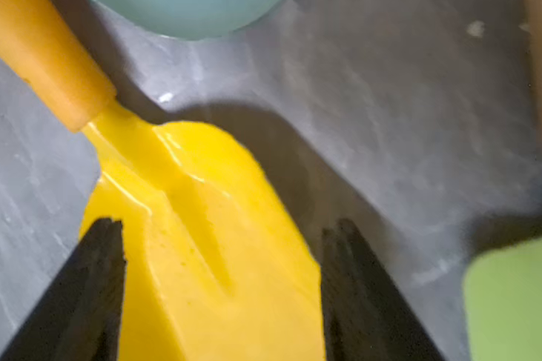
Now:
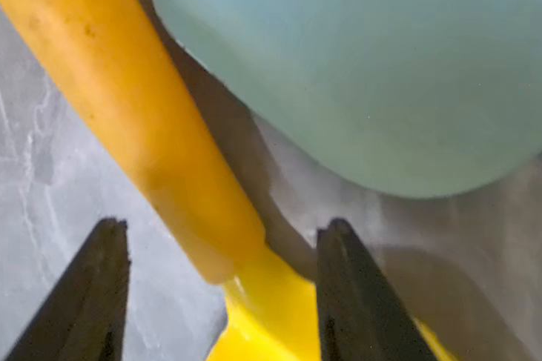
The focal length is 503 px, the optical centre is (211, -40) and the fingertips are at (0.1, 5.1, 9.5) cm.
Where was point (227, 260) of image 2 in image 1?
[85, 113]
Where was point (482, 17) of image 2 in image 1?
out of view
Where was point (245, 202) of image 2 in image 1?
[98, 72]
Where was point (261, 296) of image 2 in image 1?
[116, 139]
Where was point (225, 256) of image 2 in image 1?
[83, 110]
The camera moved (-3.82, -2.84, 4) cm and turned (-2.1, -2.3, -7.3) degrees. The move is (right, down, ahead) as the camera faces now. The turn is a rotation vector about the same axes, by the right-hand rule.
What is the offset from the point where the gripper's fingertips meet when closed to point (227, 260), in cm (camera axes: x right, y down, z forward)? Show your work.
In image 1: (85, 113)
Lens distortion: small
With the camera's turn undone = (85, 113) rotated by (2.1, 2.3, 7.3) degrees = (90, 76)
Shift in y = 76 - 260 = -184 px
Pixels from centre = 76 - (-40) = 116 px
Depth = (focal length · move down - pixels from centre · move ahead) / shift = (503 · (-2.84) - 116 · 4) / (-184) = (-1428.52 - 464) / (-184) = -1892.52 / (-184) = 10.3 cm
Right of the camera ≈ 0.3 cm
Down from the camera ≈ 5.7 cm
From the fingertips = (right, down, depth) - fingertips = (0.3, 5.7, 10.3) - (0.1, 5.1, 9.5) = (0.2, 0.6, 0.8) cm
Between the fingers? yes
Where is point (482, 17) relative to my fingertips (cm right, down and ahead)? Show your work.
In image 1: out of view, so can't triangulate
Depth by eye ≈ 10.0 cm
Right of the camera = (x - centre x) · depth / focal length = (482 - 211) · 10.0 / 503 = 5.4 cm
Down from the camera = (y - centre y) · depth / focal length = (17 - (-40)) · 10.0 / 503 = 1.1 cm
From the fingertips = (right, down, depth) - fingertips = (5.4, 1.1, 10.0) - (0.1, 5.1, 9.5) = (5.3, -4.0, 0.5) cm
Between the fingers? no
